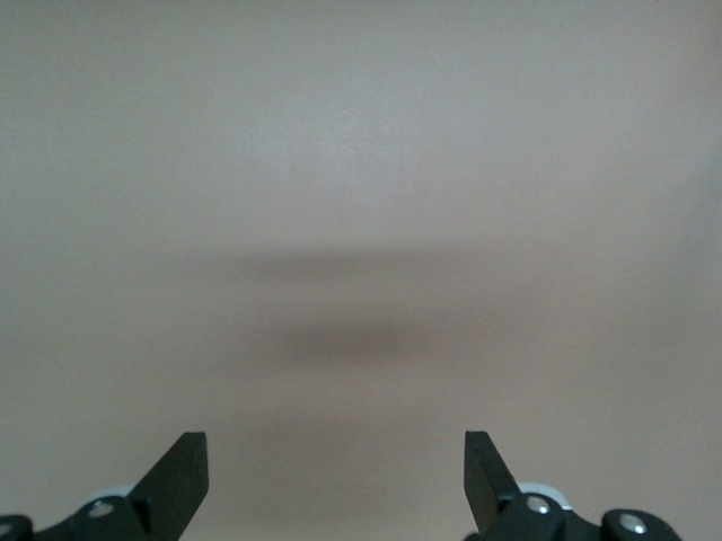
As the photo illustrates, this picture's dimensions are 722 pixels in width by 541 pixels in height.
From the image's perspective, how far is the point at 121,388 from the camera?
468 millimetres

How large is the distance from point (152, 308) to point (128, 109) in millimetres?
196

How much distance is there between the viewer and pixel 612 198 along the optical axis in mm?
442

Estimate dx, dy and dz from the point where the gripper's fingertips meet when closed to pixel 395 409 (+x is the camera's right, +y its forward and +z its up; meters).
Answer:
(0.044, 0.317, -0.086)

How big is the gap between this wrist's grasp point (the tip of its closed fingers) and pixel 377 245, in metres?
0.30

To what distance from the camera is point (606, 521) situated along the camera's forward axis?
0.10 metres

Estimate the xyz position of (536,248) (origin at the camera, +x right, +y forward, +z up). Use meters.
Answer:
(0.178, 0.451, 0.028)

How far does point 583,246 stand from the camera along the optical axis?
452 millimetres

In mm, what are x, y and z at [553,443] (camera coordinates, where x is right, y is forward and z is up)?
(213, 490, -190)

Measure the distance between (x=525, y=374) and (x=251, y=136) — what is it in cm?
37.9

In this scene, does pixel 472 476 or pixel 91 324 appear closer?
pixel 472 476

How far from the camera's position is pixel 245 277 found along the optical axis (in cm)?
45.0

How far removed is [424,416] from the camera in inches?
19.01

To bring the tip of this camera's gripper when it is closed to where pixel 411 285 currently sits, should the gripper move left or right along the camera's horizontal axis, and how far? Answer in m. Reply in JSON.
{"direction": "right", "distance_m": 0.059}

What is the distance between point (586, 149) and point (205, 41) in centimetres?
38.1

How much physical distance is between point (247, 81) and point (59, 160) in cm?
19.9

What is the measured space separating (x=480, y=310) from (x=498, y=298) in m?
0.02

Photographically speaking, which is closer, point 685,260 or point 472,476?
point 472,476

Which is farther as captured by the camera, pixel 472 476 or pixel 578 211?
pixel 578 211

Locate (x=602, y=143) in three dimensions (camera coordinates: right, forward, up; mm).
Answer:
(236, 430, 131)

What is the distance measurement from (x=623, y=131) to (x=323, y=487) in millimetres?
494

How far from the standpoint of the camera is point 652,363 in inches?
18.79

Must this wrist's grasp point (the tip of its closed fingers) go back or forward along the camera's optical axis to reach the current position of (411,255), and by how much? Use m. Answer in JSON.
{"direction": "forward", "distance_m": 0.287}

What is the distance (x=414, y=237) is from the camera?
0.45 meters

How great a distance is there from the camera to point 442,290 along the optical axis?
460 mm
